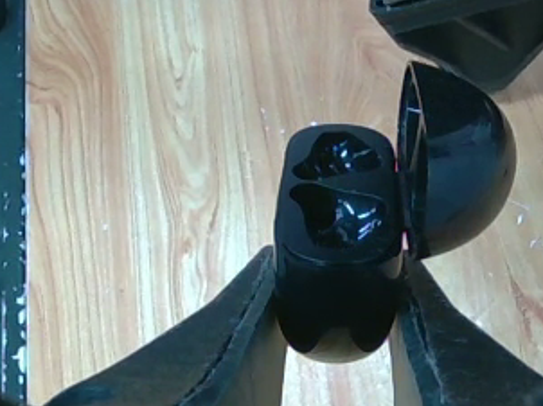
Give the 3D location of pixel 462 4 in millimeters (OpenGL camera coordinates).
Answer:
(54, 57, -192)

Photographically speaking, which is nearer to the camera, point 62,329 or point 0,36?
point 62,329

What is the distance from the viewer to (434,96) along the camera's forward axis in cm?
11.4

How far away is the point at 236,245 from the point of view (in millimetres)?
299

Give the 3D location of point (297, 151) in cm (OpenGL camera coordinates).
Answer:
(0.5, 1.0, -13.1)

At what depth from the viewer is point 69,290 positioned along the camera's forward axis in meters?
0.32

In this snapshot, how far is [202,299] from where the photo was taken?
0.29 m

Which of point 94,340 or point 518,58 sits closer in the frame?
point 518,58

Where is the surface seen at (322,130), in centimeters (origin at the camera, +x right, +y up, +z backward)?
(1.0, 1.4, -13.6)

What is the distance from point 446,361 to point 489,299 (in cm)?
18.2

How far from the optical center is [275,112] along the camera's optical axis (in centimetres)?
32.0

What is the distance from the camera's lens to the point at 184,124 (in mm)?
332

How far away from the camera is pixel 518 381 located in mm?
77

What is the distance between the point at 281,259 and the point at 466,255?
17.0 centimetres

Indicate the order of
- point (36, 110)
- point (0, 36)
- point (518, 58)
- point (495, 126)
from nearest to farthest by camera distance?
point (495, 126) < point (518, 58) < point (36, 110) < point (0, 36)

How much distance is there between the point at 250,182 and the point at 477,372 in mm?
232

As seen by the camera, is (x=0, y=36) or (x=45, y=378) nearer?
(x=45, y=378)

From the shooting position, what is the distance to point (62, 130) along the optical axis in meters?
0.35

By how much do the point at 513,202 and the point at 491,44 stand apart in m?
0.07

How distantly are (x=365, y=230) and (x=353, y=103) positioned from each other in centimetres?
20.5

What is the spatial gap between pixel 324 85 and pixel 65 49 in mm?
144

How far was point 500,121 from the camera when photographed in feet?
0.35

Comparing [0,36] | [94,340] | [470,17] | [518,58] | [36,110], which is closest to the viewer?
[470,17]
